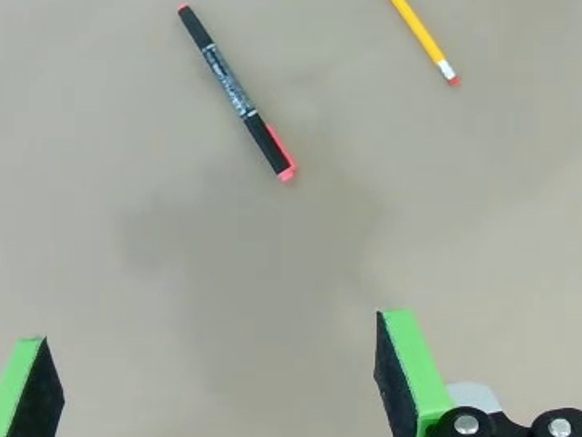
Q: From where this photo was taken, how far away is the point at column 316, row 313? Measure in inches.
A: 15.8
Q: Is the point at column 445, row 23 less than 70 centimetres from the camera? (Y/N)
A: Y.
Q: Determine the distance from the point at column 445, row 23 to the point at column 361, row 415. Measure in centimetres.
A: 28.0
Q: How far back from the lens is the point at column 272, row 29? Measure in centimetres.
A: 37.7
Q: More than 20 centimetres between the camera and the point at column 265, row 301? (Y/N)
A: Y.
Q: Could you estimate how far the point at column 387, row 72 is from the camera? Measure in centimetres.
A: 38.1
